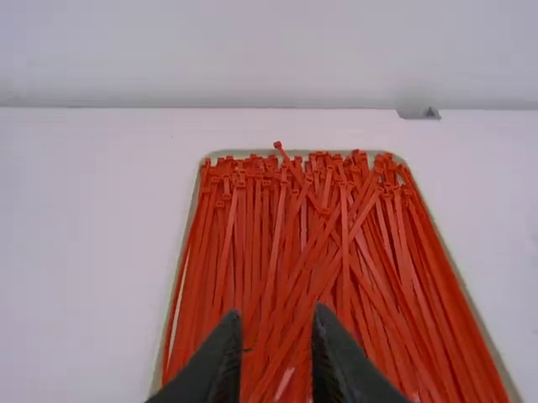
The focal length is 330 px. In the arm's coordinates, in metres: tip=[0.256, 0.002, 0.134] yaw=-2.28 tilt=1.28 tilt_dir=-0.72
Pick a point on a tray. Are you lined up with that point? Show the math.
Tray: pixel (203, 162)
Going straight down, the gripper lands: below the picture
Offset right in the picture ≈ -0.090 m
Offset up in the picture ≈ 0.293 m
Picture right, in the arm's axes = (cos(yaw), sin(yaw)) = (cos(-2.28), sin(-2.28)) = (-0.651, -0.759)
Picture up, in the arm's axes = (-sin(yaw), cos(yaw)) = (0.759, -0.651)
Move = offset right · picture right + offset up · picture up = -0.090 · (-0.651, -0.759) + 0.293 · (0.759, -0.651) = (0.281, -0.122) m
New position = tip + move = (0.256, 0.002) + (0.281, -0.122) = (0.537, -0.120) m
Length of the move = √(0.281² + (-0.122)²) = 0.306 m
Lined up (within 0.02 m)? 0.306 ≥ 0.02, so no
